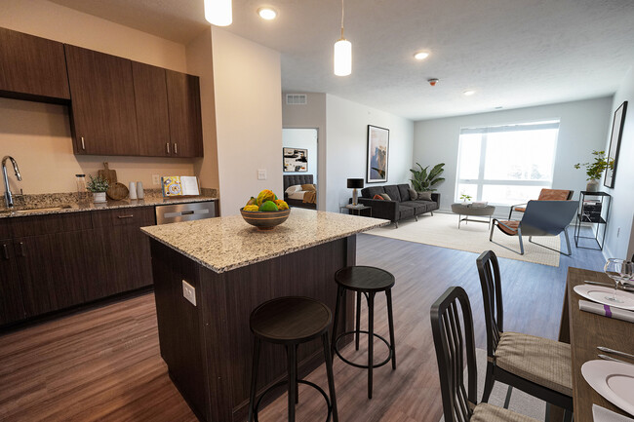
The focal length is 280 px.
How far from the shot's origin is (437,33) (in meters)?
3.00

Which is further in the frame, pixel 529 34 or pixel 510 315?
pixel 529 34

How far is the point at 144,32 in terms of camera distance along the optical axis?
3.05 m

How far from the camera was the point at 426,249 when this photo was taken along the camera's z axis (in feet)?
14.5

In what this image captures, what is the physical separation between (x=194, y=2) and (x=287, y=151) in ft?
20.1

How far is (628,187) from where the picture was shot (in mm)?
3393

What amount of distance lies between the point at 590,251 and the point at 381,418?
4884 millimetres

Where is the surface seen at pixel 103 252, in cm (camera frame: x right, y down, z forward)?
(-192, 38, 249)

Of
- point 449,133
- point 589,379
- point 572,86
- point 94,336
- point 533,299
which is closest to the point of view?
point 589,379

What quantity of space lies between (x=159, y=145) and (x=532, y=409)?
147 inches

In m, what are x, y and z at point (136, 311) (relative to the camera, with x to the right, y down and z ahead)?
(-1.64, 0.91, 2.49)

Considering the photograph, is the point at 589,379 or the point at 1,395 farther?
the point at 1,395

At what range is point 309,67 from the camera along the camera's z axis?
13.1ft

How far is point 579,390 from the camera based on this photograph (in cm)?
68

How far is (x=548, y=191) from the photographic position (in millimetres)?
5543

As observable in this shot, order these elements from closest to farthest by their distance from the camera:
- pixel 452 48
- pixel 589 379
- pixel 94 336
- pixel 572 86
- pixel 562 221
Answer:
pixel 589 379
pixel 94 336
pixel 452 48
pixel 562 221
pixel 572 86

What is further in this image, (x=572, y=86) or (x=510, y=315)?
(x=572, y=86)

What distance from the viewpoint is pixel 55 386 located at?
1.65 metres

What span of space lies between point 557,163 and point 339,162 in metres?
4.90

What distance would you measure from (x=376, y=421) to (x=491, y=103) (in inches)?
267

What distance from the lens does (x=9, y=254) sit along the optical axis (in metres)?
2.10

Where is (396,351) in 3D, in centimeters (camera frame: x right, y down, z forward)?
(57, 101, 198)

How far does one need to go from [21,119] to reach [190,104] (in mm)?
1446
